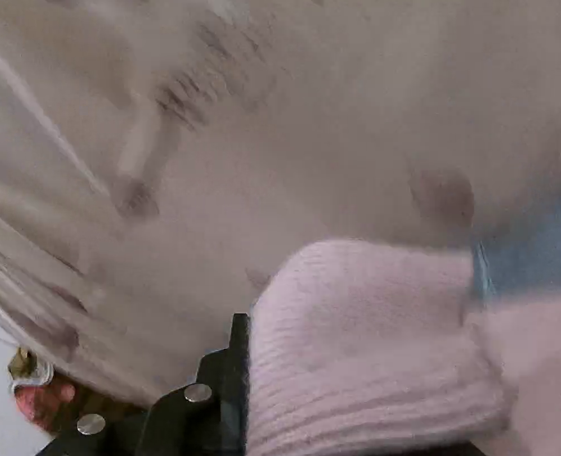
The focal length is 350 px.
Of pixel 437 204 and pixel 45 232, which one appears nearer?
pixel 437 204

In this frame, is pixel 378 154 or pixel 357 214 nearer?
pixel 378 154

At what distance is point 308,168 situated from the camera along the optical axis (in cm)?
28.9

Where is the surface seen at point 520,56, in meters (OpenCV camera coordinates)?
(0.179, -0.125, 0.184)

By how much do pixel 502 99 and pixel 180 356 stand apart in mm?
715

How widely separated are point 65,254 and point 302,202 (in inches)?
16.93

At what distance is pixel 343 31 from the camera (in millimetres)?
205

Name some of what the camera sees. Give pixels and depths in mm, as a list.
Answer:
- beige leaf-print curtain (315, 108): 242 mm

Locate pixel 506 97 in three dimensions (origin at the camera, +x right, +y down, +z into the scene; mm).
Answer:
(176, -100, 210)

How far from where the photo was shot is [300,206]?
333 mm

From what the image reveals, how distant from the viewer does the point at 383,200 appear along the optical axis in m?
0.30

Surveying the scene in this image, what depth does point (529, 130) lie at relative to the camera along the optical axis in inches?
8.79

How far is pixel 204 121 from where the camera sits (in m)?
0.26

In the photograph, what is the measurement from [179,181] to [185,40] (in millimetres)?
170

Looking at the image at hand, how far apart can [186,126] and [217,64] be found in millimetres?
73

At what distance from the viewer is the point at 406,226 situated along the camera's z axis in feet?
1.06

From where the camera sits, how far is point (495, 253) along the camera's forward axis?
0.887ft

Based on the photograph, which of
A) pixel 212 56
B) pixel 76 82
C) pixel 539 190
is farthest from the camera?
pixel 76 82
